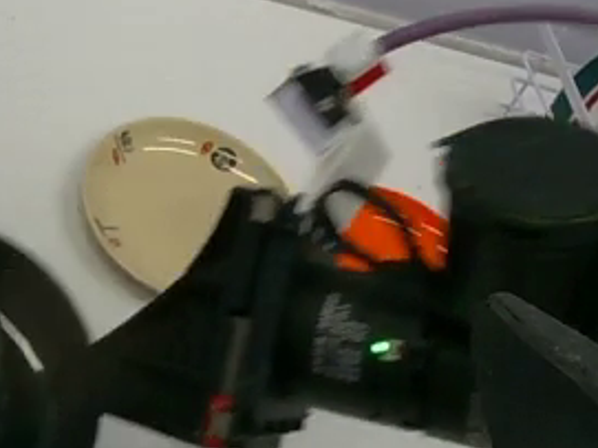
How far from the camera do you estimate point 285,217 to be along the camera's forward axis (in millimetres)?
319

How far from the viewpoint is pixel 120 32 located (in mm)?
654

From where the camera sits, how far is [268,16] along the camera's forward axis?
751 millimetres

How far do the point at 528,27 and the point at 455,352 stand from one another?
26.23 inches

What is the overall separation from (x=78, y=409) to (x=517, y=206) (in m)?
0.20

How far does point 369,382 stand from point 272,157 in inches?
13.97

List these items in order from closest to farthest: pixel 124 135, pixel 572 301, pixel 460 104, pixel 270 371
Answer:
pixel 572 301 → pixel 270 371 → pixel 124 135 → pixel 460 104

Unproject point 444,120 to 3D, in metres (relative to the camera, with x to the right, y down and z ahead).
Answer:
(0.129, -0.093, 0.774)

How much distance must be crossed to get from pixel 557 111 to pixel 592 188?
50.5cm

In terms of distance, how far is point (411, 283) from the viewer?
31.6 centimetres

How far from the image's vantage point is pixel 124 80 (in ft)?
2.04

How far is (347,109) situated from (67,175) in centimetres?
26.2

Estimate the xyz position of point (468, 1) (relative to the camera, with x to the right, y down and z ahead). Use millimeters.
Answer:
(168, -221, 858)

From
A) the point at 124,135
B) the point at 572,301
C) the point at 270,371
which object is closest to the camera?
the point at 572,301

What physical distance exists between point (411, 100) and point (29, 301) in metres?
0.48

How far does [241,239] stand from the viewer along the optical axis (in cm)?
32.7

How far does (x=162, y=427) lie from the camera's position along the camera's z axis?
33.4 centimetres

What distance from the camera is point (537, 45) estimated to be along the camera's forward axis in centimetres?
91.2

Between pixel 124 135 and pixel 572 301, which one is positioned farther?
pixel 124 135

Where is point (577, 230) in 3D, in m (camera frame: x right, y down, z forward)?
(0.079, 0.002, 0.248)

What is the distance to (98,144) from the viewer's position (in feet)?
1.80
